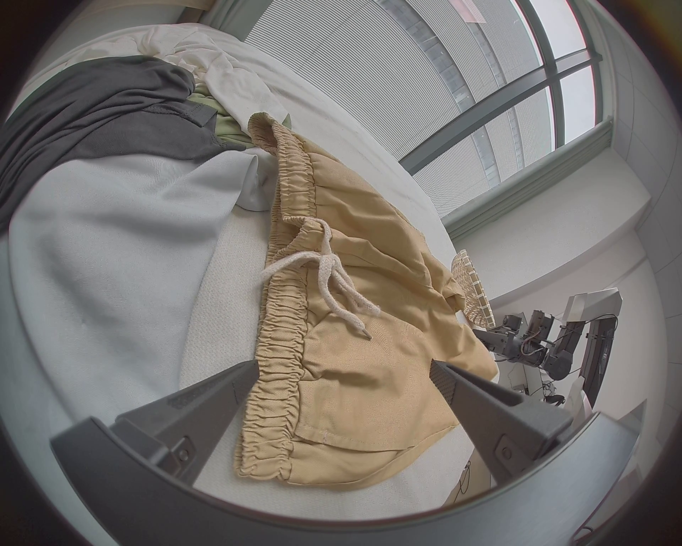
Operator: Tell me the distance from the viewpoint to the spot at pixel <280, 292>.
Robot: about 12.6 centimeters
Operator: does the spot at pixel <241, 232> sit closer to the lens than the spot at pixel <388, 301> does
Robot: yep
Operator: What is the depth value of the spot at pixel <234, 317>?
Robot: about 10.5 centimeters
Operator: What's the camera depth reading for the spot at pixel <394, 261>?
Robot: about 18.5 centimeters
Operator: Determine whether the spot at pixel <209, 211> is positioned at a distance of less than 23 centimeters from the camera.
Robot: yep
